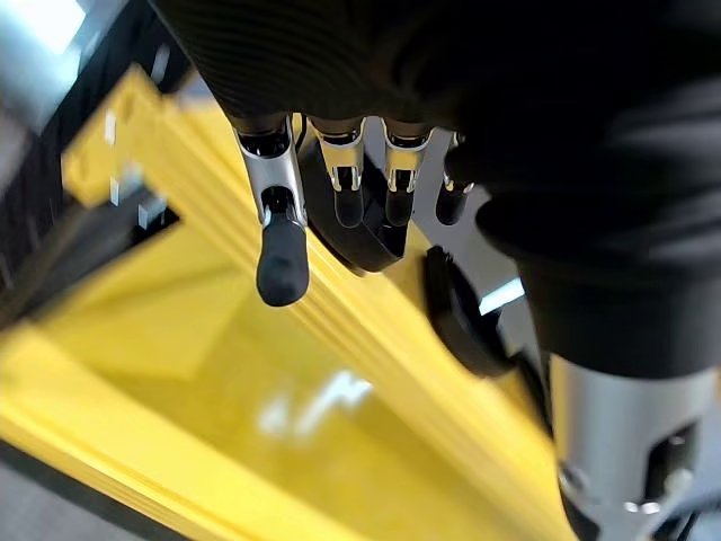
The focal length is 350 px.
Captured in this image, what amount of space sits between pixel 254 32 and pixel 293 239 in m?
0.057

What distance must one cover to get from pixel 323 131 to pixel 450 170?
8.0 centimetres

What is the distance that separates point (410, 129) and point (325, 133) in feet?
0.108

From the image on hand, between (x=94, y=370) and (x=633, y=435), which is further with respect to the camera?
(x=94, y=370)

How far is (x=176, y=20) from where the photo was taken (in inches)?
2.54

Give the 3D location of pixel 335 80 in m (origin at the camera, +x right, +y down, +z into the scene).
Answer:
(-0.006, -0.042, 0.070)

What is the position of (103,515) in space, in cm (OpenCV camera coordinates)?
(-37.5, 31.9, 49.9)

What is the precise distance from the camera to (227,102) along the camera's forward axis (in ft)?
0.281

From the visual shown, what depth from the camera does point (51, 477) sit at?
476mm

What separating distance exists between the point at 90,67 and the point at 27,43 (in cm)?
87.2

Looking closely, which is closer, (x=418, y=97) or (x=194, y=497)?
(x=418, y=97)

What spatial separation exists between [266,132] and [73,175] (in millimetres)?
204

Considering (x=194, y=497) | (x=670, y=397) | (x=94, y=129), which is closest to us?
(x=670, y=397)

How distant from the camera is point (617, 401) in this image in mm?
61

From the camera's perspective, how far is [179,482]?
0.422m

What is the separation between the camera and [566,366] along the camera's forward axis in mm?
65

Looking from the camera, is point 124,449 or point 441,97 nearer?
point 441,97

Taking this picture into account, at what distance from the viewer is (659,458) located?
0.062 metres

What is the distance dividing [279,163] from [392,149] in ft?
0.203

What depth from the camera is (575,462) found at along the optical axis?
71mm

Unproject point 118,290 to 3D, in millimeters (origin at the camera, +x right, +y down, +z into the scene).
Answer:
(-343, -1, 489)

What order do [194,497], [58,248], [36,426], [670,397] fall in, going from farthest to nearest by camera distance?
[194,497] > [36,426] > [58,248] > [670,397]

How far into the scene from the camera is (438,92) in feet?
0.192
